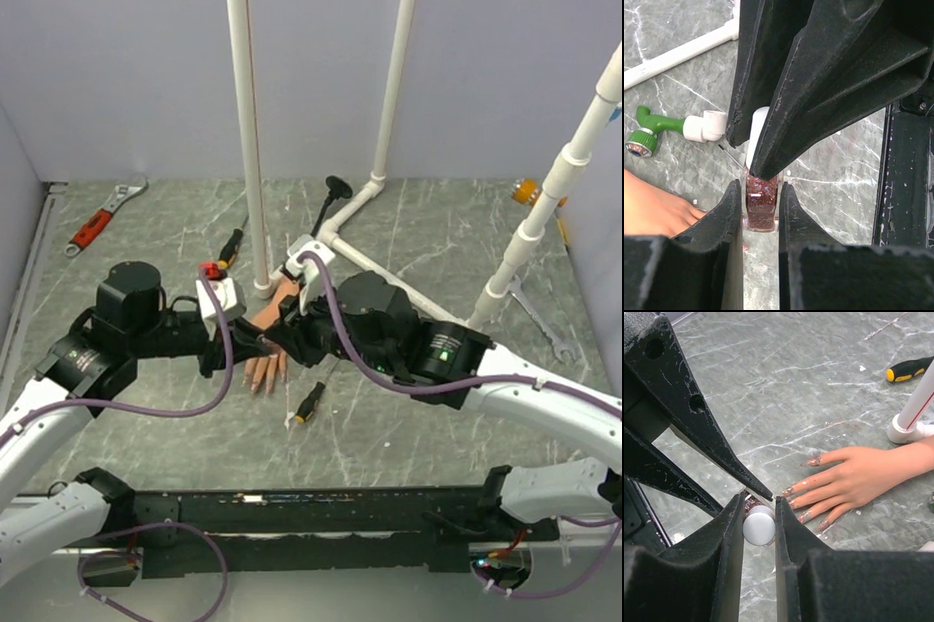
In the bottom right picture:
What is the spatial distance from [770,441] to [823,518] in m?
0.153

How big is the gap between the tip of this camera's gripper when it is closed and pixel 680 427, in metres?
0.055

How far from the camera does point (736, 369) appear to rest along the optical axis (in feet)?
1.730

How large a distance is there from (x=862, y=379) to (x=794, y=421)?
145mm

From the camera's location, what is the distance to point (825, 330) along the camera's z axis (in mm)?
539

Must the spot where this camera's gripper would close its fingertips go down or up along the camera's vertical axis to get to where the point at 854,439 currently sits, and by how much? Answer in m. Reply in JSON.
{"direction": "up", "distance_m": 0.063}

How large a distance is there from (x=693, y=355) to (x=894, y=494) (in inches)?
17.67

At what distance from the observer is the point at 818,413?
1.576ft

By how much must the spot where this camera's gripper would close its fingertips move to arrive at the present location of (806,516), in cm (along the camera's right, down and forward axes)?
(4.9, 5.3, 25.9)

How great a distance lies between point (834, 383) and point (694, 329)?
314 millimetres

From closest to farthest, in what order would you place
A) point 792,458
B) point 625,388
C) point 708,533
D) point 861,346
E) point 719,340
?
point 708,533
point 625,388
point 792,458
point 861,346
point 719,340

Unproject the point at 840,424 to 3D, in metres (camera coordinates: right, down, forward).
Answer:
(0.103, -0.072, 0.470)

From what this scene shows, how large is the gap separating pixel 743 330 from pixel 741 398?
160 millimetres

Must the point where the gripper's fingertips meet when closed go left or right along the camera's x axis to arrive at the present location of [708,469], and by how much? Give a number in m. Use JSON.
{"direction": "left", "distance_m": 0.108}

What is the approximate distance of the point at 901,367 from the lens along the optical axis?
46.4 centimetres

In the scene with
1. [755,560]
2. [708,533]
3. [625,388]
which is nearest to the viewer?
[755,560]

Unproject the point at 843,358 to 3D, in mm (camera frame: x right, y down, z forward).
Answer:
(117, -199, 514)

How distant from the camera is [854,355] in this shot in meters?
0.514

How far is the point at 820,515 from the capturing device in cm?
42.2

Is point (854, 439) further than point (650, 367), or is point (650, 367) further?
point (854, 439)

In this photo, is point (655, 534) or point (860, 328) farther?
point (860, 328)

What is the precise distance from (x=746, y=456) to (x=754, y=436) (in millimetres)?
37

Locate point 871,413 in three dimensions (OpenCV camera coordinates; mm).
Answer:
(155, -90, 472)

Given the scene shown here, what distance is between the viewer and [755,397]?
19.76 inches

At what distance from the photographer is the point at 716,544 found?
80 mm

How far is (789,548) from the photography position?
0.034m
